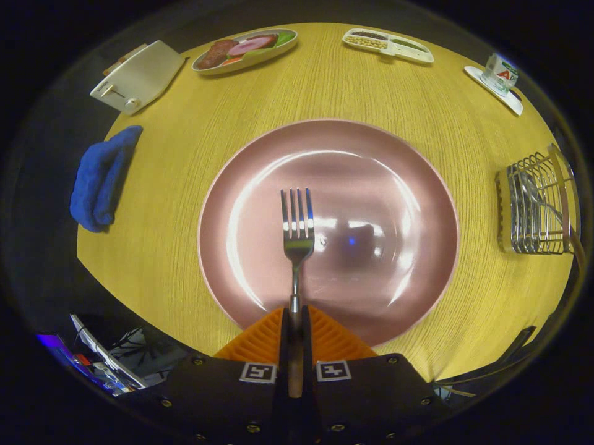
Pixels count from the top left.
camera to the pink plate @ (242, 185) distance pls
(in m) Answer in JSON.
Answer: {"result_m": 0.163}
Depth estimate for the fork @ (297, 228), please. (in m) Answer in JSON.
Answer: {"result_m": 0.157}
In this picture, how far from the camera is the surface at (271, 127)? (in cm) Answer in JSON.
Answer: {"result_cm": 18.7}
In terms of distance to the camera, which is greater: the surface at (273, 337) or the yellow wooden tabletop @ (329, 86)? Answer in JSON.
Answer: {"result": "yellow wooden tabletop @ (329, 86)"}
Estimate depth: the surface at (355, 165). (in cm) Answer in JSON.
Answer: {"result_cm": 15.3}
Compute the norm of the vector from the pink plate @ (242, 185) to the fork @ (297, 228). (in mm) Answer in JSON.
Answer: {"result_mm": 63}
